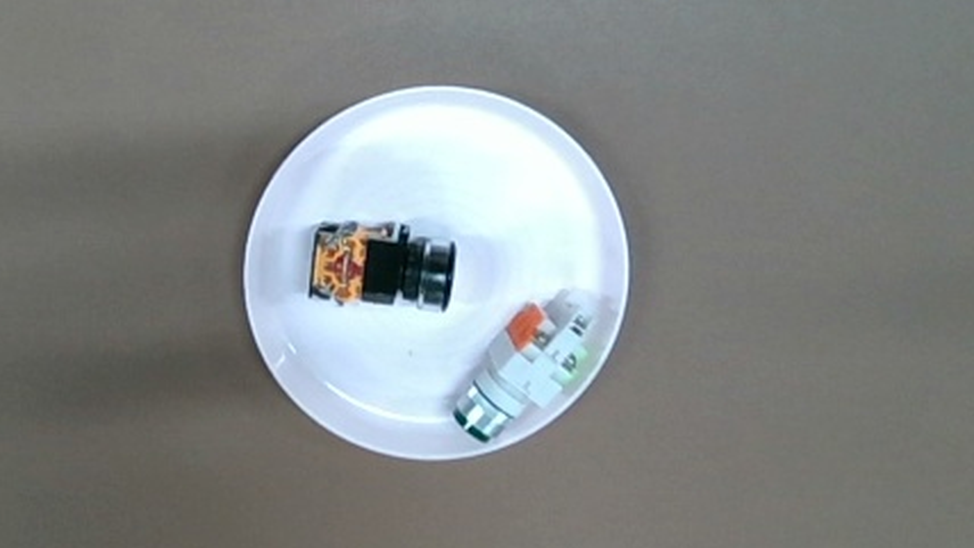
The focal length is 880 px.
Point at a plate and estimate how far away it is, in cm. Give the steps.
Location: (463, 164)
Endpoints: (244, 272), (626, 272)
Span in the image = 626 - 244 = 382 px
Real span: about 18.5 cm
Distance = focal length * real span / span in the image = 880 * 18.5 / 382 = 42.6 cm
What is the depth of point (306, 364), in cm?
44.9
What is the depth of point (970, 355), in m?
0.45
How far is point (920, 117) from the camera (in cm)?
42.1
